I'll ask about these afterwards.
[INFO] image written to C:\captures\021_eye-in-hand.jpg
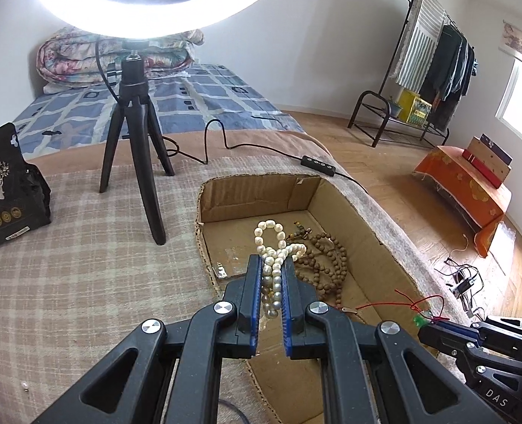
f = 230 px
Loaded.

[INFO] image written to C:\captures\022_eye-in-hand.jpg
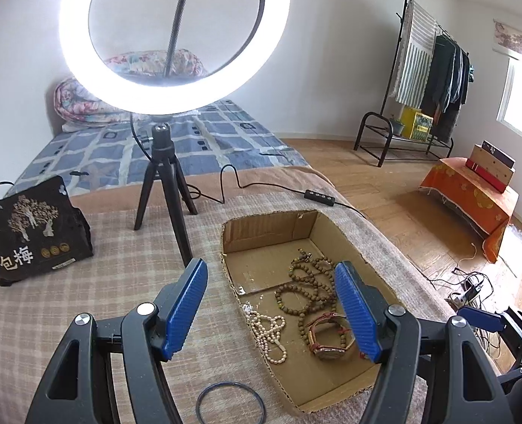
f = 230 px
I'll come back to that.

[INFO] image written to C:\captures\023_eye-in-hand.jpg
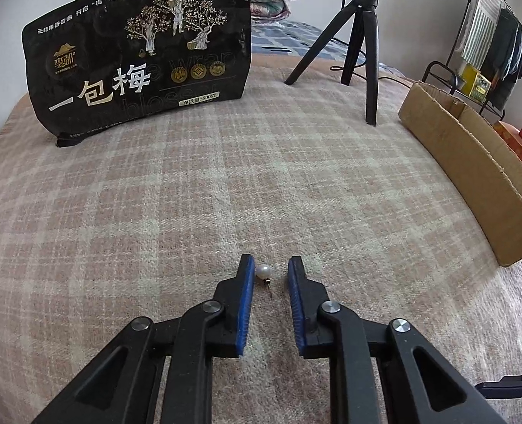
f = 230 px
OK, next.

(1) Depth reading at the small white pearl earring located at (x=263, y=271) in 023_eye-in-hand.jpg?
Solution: About 12.5 cm
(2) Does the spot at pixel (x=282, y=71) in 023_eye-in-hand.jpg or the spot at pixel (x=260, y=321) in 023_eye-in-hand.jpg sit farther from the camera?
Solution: The spot at pixel (x=282, y=71) in 023_eye-in-hand.jpg
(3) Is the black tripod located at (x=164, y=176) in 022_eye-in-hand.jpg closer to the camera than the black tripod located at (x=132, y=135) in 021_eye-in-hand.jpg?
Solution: No
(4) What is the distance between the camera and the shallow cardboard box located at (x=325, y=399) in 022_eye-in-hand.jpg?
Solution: About 17.2 cm
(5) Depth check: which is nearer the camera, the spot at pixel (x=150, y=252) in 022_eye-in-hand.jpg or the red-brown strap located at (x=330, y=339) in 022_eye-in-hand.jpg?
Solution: The red-brown strap located at (x=330, y=339) in 022_eye-in-hand.jpg
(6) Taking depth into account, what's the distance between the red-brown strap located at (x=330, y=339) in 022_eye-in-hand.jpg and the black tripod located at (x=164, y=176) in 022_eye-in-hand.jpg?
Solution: About 29.7 cm
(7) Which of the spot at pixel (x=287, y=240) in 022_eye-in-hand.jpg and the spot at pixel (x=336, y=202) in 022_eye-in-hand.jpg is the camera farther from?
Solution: The spot at pixel (x=336, y=202) in 022_eye-in-hand.jpg
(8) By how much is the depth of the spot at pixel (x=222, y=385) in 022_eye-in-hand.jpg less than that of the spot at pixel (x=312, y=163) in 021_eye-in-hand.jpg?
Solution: 23.5 cm
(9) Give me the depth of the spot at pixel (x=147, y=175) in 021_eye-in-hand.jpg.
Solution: About 22.6 cm
